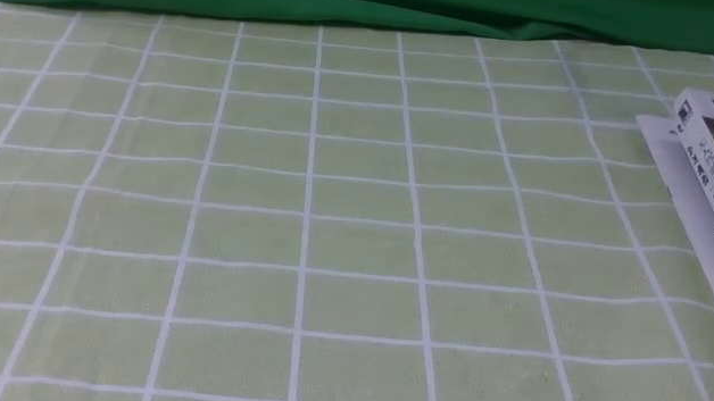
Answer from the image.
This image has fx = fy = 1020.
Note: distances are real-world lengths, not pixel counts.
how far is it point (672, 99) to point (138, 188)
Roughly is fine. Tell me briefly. approx 312 mm
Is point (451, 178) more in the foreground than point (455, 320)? no
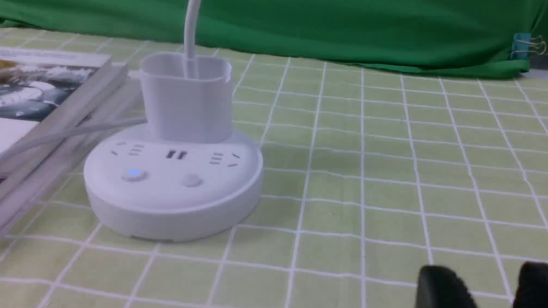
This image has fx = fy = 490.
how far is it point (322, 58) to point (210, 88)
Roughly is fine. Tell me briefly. approx 314 mm
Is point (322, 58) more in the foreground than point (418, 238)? no
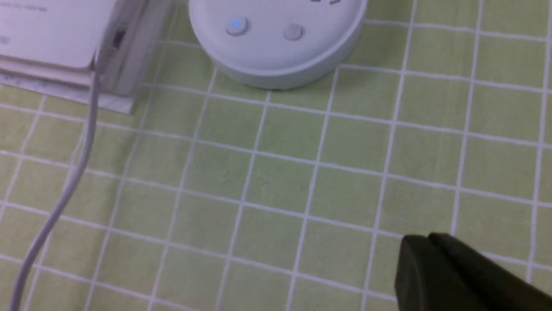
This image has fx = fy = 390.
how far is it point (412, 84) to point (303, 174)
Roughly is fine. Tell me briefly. approx 105 mm
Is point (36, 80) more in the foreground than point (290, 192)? no
